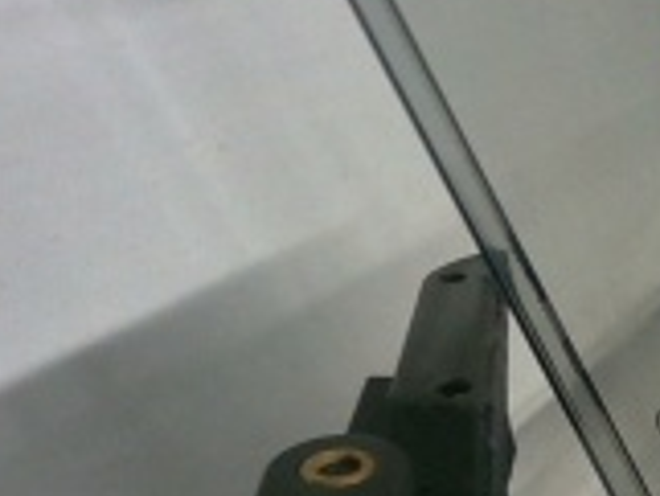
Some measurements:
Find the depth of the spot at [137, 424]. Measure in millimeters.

I'd say 114 millimeters.

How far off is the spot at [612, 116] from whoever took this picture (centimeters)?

I'd say 18.8 centimeters.

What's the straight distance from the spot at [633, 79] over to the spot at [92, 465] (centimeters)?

Straight line: 14.4 centimeters.

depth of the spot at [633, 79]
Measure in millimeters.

Looks like 196 millimeters.

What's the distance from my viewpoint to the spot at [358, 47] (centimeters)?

It's 15.7 centimeters away.

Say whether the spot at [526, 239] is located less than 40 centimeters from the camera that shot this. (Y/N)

Y

